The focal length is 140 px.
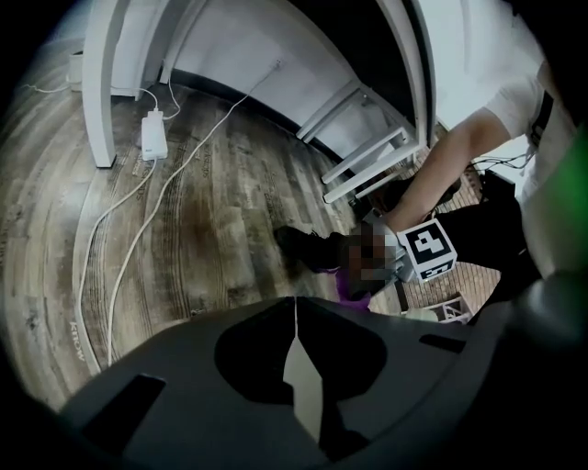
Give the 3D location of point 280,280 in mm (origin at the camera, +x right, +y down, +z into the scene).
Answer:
(-45, 171, 455)

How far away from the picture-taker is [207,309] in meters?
0.278

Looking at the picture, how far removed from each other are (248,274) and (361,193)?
1483mm

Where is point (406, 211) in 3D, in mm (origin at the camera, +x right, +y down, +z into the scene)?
(186, -31, 193)

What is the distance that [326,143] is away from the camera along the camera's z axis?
1315 millimetres

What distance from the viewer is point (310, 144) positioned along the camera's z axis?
1.266 metres

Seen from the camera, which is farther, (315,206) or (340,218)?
(340,218)

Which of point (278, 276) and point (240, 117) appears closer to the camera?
point (278, 276)

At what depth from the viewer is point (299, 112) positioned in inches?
36.67

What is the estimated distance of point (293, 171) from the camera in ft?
2.686

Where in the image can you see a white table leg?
(100, 83)

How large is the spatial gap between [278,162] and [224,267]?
63.9 cm

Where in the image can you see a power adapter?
(152, 138)

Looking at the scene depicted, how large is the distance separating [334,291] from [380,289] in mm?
432

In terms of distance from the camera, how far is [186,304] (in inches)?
9.91

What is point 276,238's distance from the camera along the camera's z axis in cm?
51.8

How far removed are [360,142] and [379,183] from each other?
1.688 feet

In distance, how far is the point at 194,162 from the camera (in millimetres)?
398

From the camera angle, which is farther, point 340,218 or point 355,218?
point 355,218
